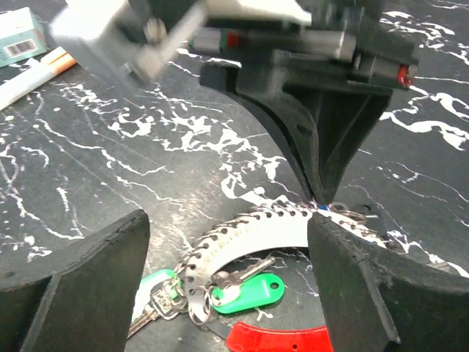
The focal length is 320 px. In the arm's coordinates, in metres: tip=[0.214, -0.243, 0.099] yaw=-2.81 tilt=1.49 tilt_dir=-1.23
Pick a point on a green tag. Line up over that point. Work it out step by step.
Green tag: at (262, 289)
Spot straight below the gripper: (234, 274)
Gap right in the image ≈ 0.019 m
Gap up in the image ≈ -0.011 m
Image right, in the arm's axes = (cos(yaw), sin(yaw)) = (cos(-2.81), sin(-2.81)) = (-0.946, -0.326)
Image up, in the arm's axes = (-sin(yaw), cos(yaw)) = (0.326, -0.946)
Move = gap right × image right + gap up × image up = 0.019 × (-0.946, -0.326) + (-0.011) × (0.326, -0.946) = (-0.022, 0.004) m
Goal = tip + move = (0.214, -0.243) + (-0.022, 0.004) = (0.192, -0.239) m
Distance to move = √((-0.022)² + 0.004²) = 0.022 m
Lined up before moving (within 0.02 m)? 0.022 ≥ 0.02, so no
